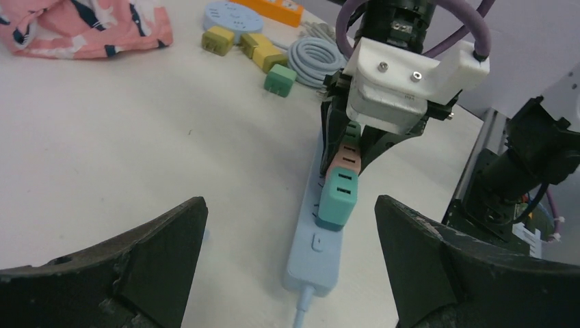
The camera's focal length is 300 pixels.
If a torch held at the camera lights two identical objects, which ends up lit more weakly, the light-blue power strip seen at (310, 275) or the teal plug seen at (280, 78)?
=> The teal plug
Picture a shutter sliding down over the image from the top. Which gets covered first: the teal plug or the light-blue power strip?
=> The teal plug
